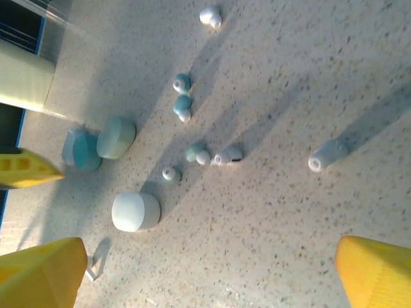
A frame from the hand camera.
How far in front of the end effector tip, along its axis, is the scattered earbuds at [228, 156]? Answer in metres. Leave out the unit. 0.114
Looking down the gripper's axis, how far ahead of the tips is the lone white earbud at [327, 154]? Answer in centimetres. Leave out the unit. 7.1
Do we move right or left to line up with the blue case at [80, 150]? left
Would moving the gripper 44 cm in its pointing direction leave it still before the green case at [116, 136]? no
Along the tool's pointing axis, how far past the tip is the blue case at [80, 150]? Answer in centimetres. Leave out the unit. 25.1
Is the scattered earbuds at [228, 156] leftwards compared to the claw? no
